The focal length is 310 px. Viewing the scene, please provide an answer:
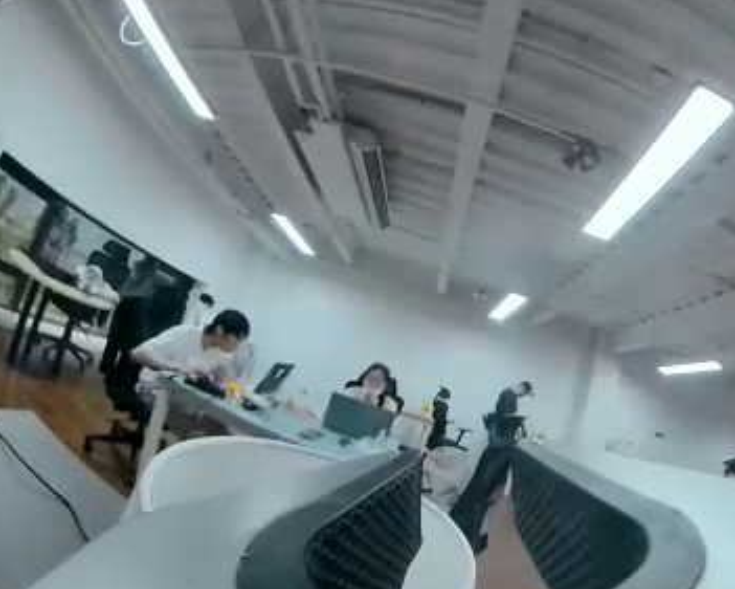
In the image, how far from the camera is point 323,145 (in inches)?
103.01

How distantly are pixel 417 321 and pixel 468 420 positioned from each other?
1736mm

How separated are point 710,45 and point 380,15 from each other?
1.884 meters

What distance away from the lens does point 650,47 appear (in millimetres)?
913

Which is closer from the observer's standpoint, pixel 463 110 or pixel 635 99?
pixel 635 99

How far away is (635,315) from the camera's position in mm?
3568

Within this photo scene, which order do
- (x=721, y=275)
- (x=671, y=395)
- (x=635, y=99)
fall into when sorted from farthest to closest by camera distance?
(x=671, y=395), (x=721, y=275), (x=635, y=99)

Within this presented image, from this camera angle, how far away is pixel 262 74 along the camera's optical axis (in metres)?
2.173

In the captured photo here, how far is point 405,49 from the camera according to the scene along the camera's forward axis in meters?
1.745

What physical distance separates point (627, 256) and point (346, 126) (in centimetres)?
286.3

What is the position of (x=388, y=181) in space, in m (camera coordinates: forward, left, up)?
(3.308, -0.189, 1.211)

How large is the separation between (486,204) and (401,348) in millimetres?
2790

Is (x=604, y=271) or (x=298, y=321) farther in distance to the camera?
(x=298, y=321)

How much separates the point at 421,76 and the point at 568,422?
514.2 cm

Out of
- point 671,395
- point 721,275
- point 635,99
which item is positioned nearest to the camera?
point 635,99

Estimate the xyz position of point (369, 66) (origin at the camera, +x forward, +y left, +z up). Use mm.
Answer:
(1994, 70, 1612)

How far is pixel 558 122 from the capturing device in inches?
66.04

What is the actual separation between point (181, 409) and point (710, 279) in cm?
469.8

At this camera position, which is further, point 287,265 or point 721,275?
point 287,265

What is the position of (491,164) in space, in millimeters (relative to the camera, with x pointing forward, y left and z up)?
(2361, -983, 1096)

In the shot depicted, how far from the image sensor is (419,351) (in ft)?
16.100

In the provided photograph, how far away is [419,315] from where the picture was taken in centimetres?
506.0

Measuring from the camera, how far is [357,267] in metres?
5.451
